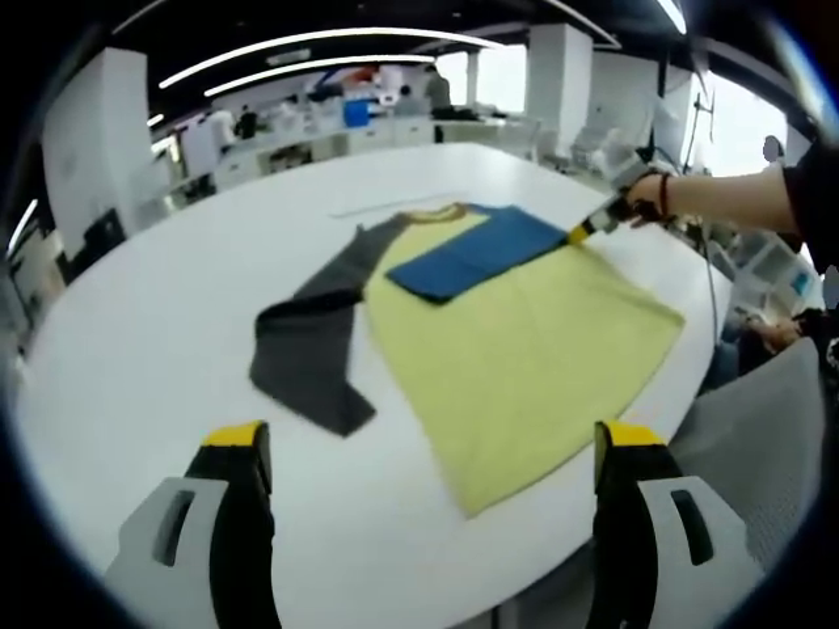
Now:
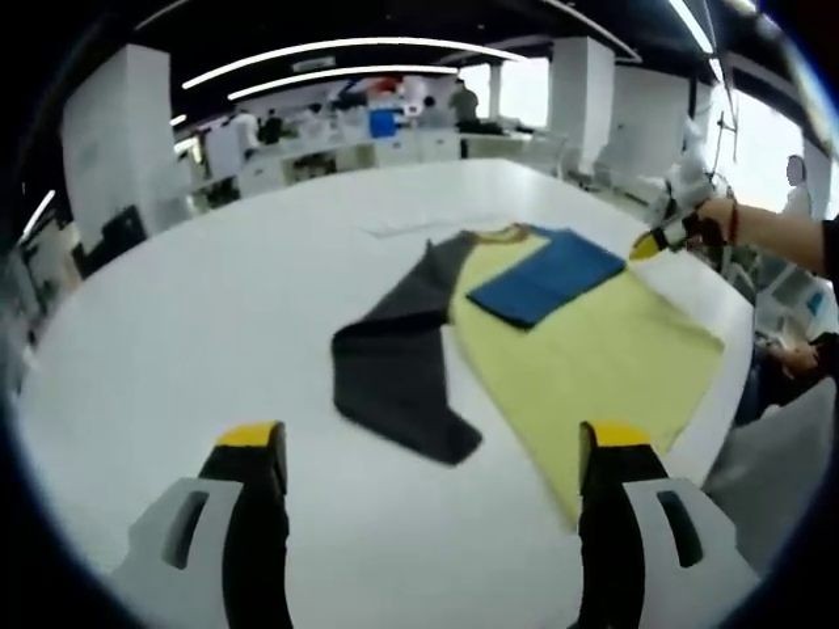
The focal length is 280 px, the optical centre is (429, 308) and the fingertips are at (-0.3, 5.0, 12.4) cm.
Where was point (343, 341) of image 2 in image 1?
[265, 321]
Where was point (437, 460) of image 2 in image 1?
[330, 431]
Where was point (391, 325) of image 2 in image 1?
[308, 304]
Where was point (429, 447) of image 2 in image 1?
[324, 419]
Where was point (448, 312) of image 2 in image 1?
[364, 290]
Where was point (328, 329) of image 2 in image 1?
[255, 311]
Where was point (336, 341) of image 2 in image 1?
[259, 321]
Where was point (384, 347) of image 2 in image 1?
[299, 325]
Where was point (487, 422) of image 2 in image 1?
[382, 395]
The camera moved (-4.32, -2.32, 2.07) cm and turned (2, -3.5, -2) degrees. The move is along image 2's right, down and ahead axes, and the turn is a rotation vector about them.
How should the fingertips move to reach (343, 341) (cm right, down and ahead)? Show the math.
Same point in image 1: (265, 321)
Lens distortion: too large to triangulate
Depth ≈ 27.3 cm
Right of the camera ≈ -8.8 cm
Down from the camera ≈ 3.4 cm
From the fingertips = (right, down, depth) − fingertips = (-8.8, 3.4, 27.3) − (-0.3, 5.0, 12.4) = (-8.5, -1.6, 14.9) cm
Would closing now pinch that exact spot? no
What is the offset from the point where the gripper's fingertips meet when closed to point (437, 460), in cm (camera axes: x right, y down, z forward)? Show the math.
Same point in image 1: (330, 431)
Lens distortion: too large to triangulate
Depth ≈ 19.1 cm
Right of the camera ≈ 0.6 cm
Down from the camera ≈ 11.7 cm
From the fingertips = (right, down, depth) − fingertips = (0.6, 11.7, 19.1) − (-0.3, 5.0, 12.4) = (0.9, 6.7, 6.7) cm
Would closing now pinch that exact spot? no
